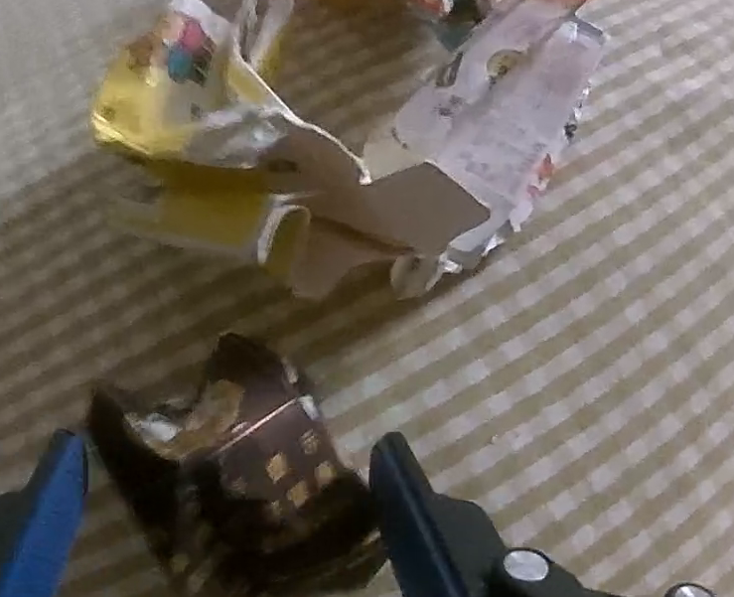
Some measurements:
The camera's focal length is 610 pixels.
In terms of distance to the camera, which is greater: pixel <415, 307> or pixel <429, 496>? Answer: Pixel <415, 307>.
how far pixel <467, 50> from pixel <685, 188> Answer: 3.5in.
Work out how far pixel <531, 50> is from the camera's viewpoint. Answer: 5.8in.
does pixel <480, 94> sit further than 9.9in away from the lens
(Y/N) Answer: N.
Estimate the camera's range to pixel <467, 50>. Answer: 5.8in.
